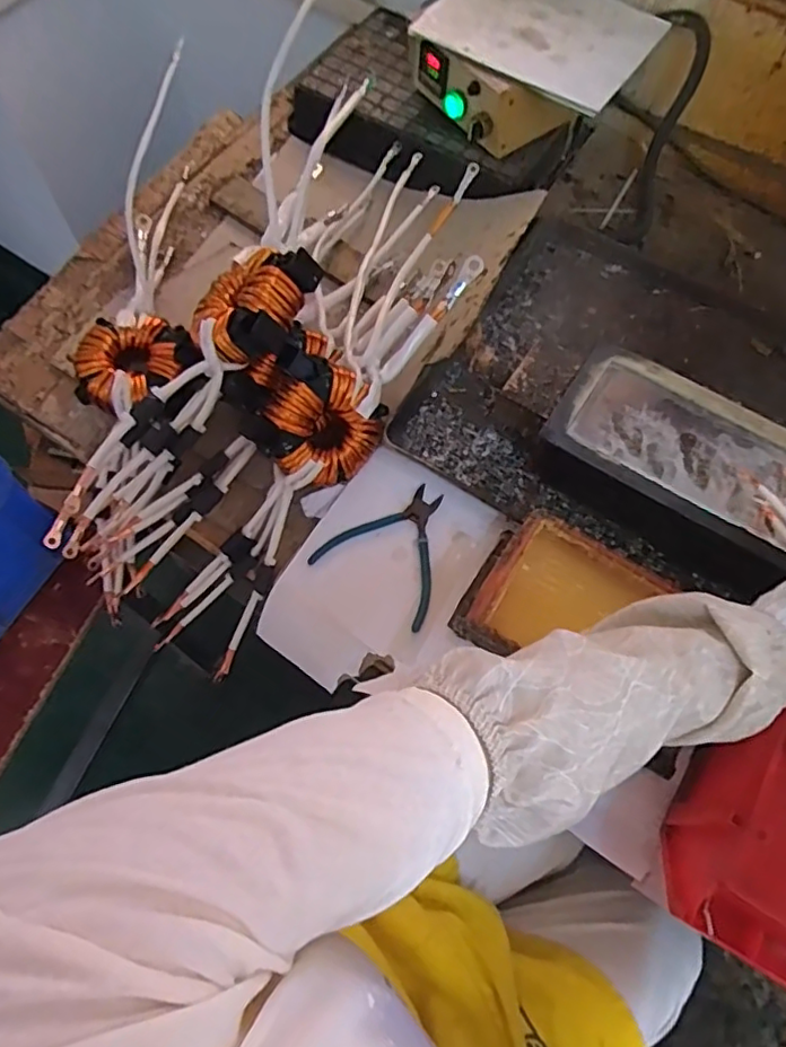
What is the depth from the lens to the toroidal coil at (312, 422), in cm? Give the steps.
Edges: (257, 427), (383, 426)
True size parallel to the image plane: about 12.8 cm
Size in pixels = sqrt((383 - 257)^2 + (427 - 426)^2) = 126 px
Focal length: about 640 px
Depth = focal length * true size / size in pixels = 640 * 12.8 / 126 = 65.0 cm
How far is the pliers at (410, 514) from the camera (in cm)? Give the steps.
Edges: (308, 557), (420, 630)
True size parallel to the image plane: about 13.5 cm
Size in pixels = sqrt((420 - 308)^2 + (630 - 557)^2) = 134 px
Depth = focal length * true size / size in pixels = 640 * 13.5 / 134 = 64.5 cm
